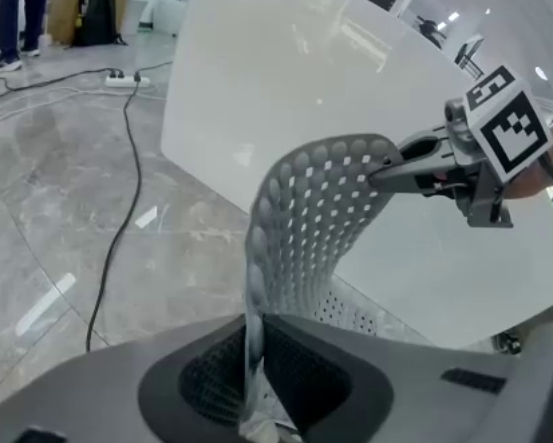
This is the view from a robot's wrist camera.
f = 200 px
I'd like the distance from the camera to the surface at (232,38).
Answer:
I'd estimate 32.2 centimetres.
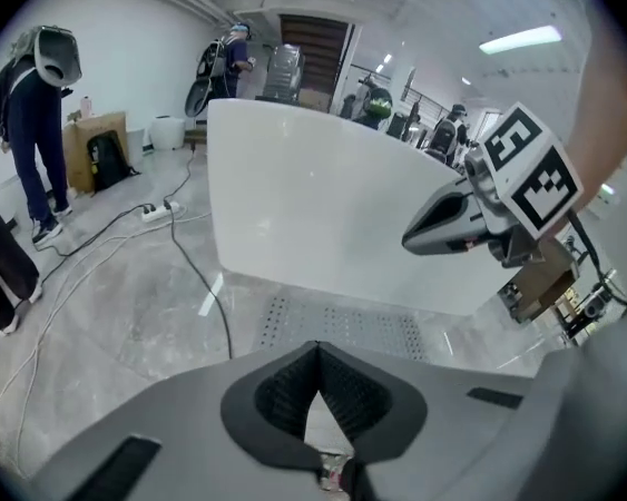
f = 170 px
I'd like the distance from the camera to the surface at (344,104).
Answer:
I'd estimate 253.5 centimetres.
